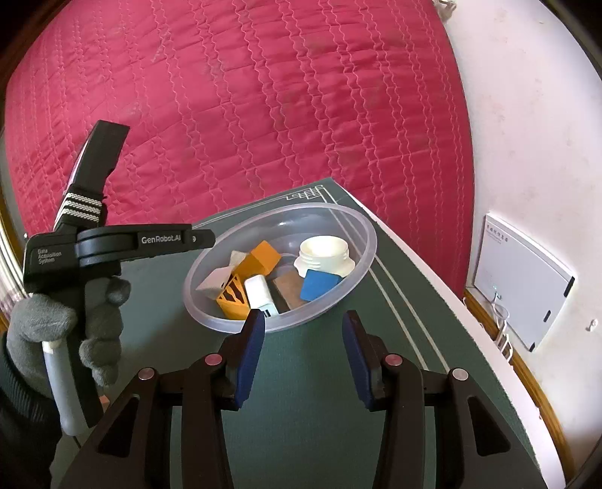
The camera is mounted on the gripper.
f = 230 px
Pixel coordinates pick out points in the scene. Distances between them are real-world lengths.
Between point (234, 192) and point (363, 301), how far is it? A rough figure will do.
44 cm

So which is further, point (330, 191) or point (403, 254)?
point (330, 191)

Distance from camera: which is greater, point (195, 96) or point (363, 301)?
point (195, 96)

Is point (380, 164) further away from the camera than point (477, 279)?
nope

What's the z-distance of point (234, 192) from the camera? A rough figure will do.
53 cm

